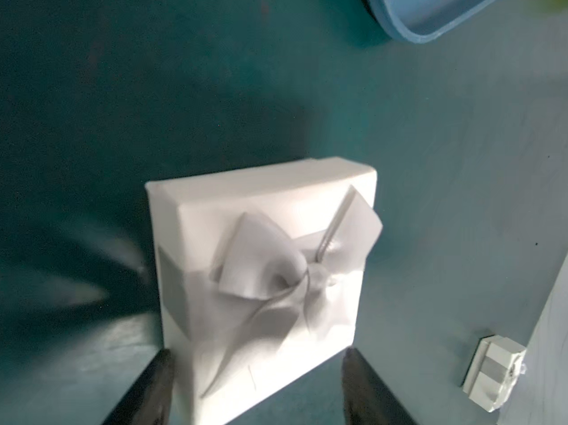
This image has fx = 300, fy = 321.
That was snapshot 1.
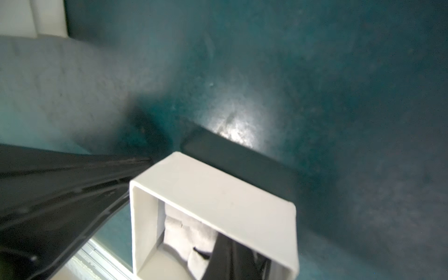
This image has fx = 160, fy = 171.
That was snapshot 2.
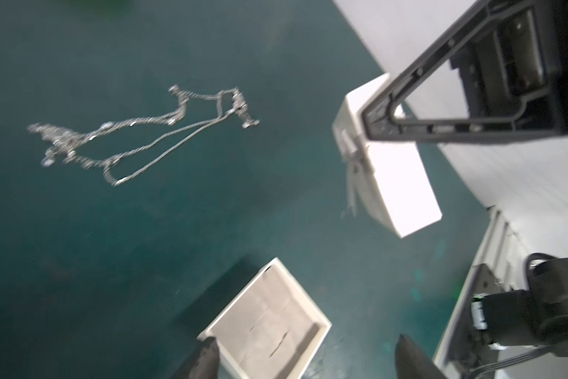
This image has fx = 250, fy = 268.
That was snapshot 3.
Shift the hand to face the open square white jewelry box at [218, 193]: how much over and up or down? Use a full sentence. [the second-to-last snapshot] The alignment correction needed for the open square white jewelry box at [218, 193] in the gripper frame is 0.005 m left and 0.031 m up.
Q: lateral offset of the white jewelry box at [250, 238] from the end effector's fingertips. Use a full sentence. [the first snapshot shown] The TCP must translate sideways to align with the white jewelry box at [250, 238], by 0.002 m left.
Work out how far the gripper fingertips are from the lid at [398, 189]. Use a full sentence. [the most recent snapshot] Distance from the claw tips to the lid at [398, 189] is estimated at 0.084 m.
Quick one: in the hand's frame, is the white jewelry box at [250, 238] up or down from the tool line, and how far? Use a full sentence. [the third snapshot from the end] The tool-frame vertical offset from the gripper line to the white jewelry box at [250, 238] comes out to 0.039 m up.
